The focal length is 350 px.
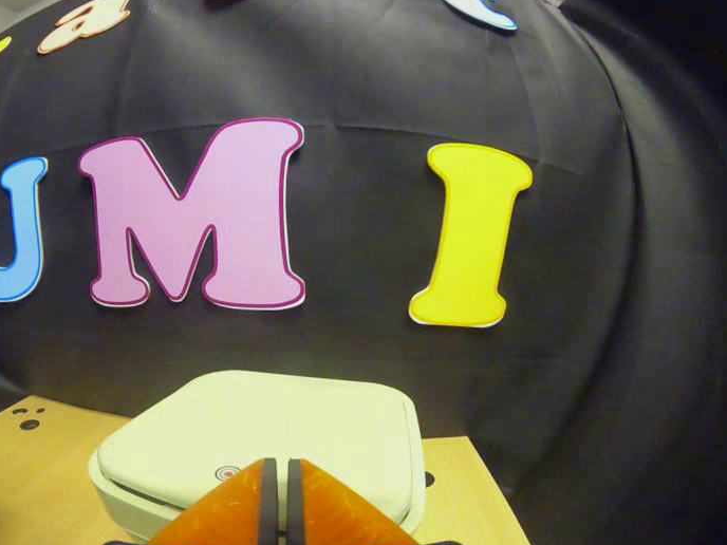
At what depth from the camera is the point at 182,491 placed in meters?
0.110

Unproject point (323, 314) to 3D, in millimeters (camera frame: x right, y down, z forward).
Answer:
(-55, 66, 466)

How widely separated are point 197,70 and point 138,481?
54.4cm

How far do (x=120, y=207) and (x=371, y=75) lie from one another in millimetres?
413

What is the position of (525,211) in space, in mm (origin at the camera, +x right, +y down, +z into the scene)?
(249, -110, 464)

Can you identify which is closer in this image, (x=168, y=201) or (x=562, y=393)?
(x=168, y=201)

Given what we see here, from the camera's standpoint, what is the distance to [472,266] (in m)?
0.472

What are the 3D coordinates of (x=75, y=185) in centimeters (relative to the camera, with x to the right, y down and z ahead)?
(-41.9, -17.7, 36.1)

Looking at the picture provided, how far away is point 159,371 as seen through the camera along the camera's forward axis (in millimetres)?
468

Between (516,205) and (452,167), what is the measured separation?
0.116 metres

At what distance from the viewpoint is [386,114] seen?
411 mm

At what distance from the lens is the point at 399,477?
0.148 meters

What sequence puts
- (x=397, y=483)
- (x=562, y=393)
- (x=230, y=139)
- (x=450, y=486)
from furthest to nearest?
1. (x=562, y=393)
2. (x=450, y=486)
3. (x=230, y=139)
4. (x=397, y=483)

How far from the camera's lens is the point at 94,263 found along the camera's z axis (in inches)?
15.59

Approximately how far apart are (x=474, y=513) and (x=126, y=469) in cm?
49.1

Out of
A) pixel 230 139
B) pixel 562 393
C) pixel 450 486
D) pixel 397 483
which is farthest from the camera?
pixel 562 393

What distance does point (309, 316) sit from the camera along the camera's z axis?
465 millimetres

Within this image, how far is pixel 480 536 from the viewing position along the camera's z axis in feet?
1.031

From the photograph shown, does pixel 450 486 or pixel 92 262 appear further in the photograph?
pixel 450 486

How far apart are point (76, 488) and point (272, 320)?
0.469 meters

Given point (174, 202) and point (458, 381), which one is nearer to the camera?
point (174, 202)

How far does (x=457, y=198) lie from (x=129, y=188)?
0.452 meters

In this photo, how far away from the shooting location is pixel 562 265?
0.497m
